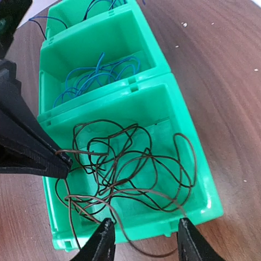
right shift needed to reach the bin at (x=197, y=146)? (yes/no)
Yes
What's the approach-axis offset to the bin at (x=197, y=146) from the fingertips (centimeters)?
5.0 centimetres
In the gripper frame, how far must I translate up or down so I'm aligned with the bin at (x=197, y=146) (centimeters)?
2.4 centimetres up
